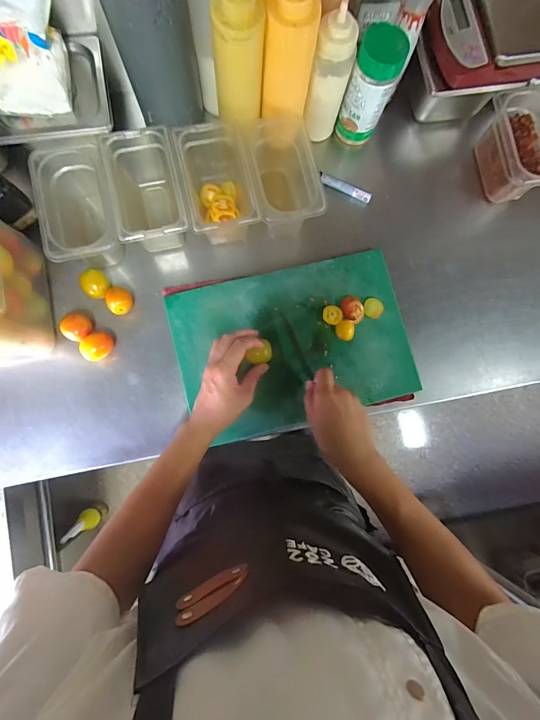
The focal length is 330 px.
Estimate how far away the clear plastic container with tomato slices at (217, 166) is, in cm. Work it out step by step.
Edges: (203, 123), (231, 242)
Actual span: about 20.0 cm
Span in the image = sqrt((231 - 203)^2 + (242 - 123)^2) = 122 px
Depth = focal length * actual span / span in the image = 330 * 20.0 / 122 = 54.1 cm
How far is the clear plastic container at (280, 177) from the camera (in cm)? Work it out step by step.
Edges: (267, 119), (296, 235)
Actual span: about 20.8 cm
Span in the image = sqrt((296 - 267)^2 + (235 - 119)^2) = 120 px
Depth = focal length * actual span / span in the image = 330 * 20.8 / 120 = 57.2 cm
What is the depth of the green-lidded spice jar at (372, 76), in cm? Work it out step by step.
Edges: (391, 23), (355, 146)
Actual span: about 21.3 cm
Span in the image = sqrt((391 - 355)^2 + (146 - 23)^2) = 128 px
Depth = focal length * actual span / span in the image = 330 * 21.3 / 128 = 54.9 cm
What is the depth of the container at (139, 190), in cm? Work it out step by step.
Edges: (133, 130), (157, 252)
Actual span: about 20.6 cm
Span in the image = sqrt((157 - 133)^2 + (252 - 130)^2) = 124 px
Depth = focal length * actual span / span in the image = 330 * 20.6 / 124 = 54.8 cm
